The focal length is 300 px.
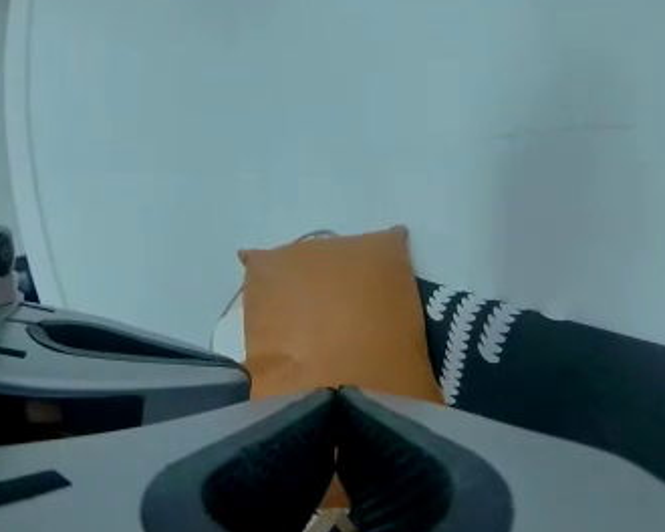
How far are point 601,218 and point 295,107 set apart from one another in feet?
3.078

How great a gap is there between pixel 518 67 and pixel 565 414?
0.566 m

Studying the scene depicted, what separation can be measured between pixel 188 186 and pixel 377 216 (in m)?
0.840

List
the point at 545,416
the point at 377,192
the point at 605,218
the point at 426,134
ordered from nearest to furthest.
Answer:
the point at 605,218
the point at 545,416
the point at 426,134
the point at 377,192

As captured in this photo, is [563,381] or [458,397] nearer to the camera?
[563,381]

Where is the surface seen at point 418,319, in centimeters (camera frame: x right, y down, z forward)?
(17.2, 10.9, 60.1)

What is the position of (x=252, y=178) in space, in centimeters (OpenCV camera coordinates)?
(-35.9, -38.9, 130.1)

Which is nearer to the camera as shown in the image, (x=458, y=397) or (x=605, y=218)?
(x=605, y=218)

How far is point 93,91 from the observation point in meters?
0.883

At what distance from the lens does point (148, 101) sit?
1001mm

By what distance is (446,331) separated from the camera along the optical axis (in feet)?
1.921

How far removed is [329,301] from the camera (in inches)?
22.61

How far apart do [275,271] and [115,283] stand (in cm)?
90.9

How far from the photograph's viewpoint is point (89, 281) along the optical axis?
1046 millimetres

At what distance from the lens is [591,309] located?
405 millimetres

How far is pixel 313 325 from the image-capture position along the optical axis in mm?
557

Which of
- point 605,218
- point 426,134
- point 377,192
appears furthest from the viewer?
point 377,192

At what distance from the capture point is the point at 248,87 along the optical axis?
118.7 centimetres

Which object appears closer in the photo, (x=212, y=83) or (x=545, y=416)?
(x=545, y=416)

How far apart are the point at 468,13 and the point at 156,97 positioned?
1.150m

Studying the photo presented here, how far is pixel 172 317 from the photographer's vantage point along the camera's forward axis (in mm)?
1251

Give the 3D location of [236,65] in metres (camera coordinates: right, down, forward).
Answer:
(-0.425, -0.868, 1.131)

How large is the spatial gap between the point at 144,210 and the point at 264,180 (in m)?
0.526
